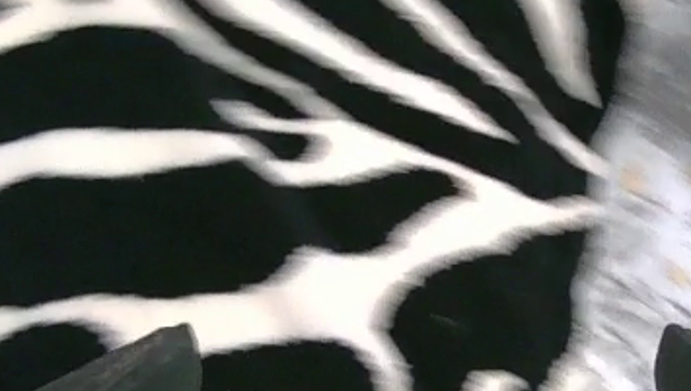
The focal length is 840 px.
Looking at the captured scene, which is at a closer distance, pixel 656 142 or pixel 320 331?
pixel 320 331

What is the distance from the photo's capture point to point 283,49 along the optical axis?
1.200 ft

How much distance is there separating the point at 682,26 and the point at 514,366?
0.308 meters

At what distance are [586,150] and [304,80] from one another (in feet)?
0.505

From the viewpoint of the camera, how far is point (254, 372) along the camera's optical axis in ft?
1.061

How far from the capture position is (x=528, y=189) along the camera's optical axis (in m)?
0.394

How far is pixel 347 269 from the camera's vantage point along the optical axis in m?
0.346

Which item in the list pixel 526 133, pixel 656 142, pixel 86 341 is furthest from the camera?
pixel 656 142

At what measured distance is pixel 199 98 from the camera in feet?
1.145

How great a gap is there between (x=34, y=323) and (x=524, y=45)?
25.4cm

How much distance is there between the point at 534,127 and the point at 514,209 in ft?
0.146

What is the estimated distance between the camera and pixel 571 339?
393 millimetres

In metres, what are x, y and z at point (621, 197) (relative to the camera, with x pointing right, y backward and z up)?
(0.167, -0.500, 0.000)

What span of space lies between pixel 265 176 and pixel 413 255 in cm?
7.1

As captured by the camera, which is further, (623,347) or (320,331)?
(623,347)

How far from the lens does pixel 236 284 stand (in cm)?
33.2

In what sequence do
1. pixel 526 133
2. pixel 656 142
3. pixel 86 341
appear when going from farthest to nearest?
pixel 656 142
pixel 526 133
pixel 86 341

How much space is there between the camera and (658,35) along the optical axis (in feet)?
1.792

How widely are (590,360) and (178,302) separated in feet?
0.813

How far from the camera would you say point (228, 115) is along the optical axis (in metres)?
0.350

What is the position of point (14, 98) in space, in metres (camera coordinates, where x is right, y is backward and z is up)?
(-0.126, -0.336, 0.037)

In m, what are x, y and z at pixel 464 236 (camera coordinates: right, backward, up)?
(0.052, -0.372, -0.017)

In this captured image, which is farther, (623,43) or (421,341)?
(623,43)
